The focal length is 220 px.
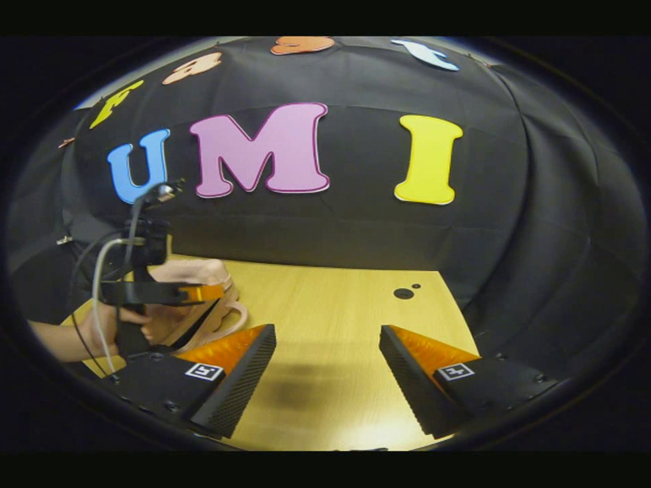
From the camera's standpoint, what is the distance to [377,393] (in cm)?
26.9

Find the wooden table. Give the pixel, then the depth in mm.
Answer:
[329,297], 524 mm

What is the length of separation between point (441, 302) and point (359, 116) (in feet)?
1.84

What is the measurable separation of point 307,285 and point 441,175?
1.593 ft

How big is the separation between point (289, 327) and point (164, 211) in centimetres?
58.3

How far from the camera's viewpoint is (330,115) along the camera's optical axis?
1.328 ft

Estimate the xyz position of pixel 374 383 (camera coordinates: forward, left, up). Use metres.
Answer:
(0.289, -0.087, -0.274)

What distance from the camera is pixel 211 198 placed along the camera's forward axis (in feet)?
1.73

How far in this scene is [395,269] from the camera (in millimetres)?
632

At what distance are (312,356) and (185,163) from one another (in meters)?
0.64

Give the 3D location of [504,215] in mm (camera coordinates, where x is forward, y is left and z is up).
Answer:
(487, -558, 107)

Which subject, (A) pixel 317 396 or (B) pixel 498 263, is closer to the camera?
(A) pixel 317 396

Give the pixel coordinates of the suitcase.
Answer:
(190, 271)

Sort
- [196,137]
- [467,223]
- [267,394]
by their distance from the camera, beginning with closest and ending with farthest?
1. [267,394]
2. [196,137]
3. [467,223]

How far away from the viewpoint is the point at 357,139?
0.43 m

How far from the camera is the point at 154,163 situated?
462mm

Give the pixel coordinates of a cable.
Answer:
(97, 271)

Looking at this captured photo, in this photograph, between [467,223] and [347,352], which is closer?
[347,352]

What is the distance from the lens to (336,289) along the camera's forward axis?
560mm

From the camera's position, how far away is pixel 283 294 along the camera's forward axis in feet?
1.75
